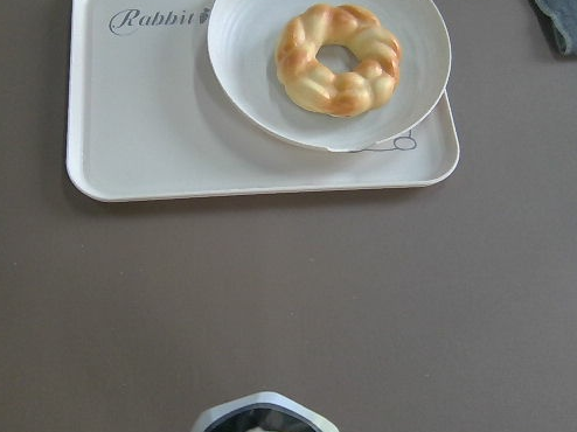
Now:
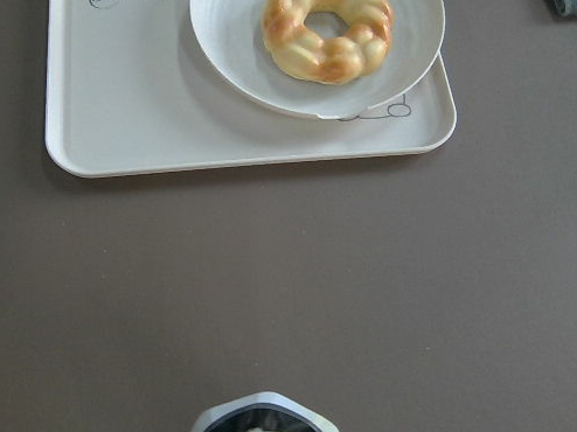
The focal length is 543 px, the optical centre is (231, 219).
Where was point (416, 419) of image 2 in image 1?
out of view
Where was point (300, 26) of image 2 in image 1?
[313, 60]
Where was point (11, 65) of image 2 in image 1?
[33, 89]
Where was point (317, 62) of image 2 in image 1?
[327, 96]
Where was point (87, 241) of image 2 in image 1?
[104, 263]
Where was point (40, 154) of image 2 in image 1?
[60, 178]
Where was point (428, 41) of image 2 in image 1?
[434, 78]
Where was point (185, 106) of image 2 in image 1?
[200, 134]
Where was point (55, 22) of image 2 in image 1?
[76, 48]
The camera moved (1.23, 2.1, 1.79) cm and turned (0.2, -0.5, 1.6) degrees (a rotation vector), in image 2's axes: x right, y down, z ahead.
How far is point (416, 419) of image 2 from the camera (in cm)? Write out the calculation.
Same point in image 1: out of view, so can't triangulate
Depth by eye ≈ 34.4 cm
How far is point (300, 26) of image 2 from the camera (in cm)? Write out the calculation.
Same point in image 1: (313, 60)
Lens distortion: small
With the camera's turn undone = (313, 60) rotated by (-0.2, 0.5, -1.6) degrees = (313, 60)
Shift in y = 60 - 26 = 34 px
Pixels from centre = 60 - 219 = -159 px
Depth = (focal length × move down - pixels from centre × move ahead) / shift = (543 × 2.1 - (-159) × 1.79) / 34 = (1140.3 - (-284.61)) / 34 = 1424.91 / 34 = 41.9 cm
